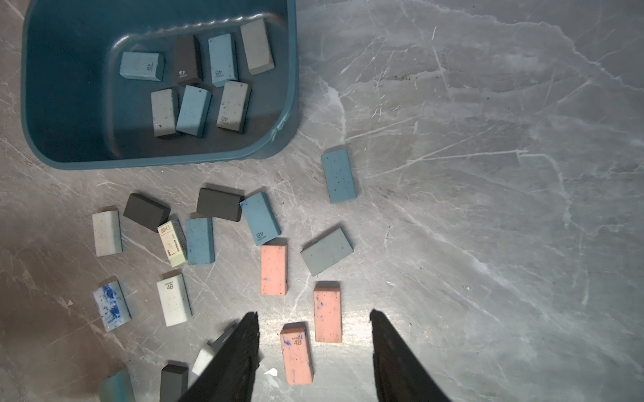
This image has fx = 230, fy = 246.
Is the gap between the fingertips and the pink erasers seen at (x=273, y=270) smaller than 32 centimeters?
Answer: yes
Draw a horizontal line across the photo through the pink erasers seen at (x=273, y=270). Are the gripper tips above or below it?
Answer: below
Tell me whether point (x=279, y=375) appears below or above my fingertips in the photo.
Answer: below
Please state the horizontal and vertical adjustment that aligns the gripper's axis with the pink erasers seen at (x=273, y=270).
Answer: left: 4.1 centimeters, down: 6.8 centimeters
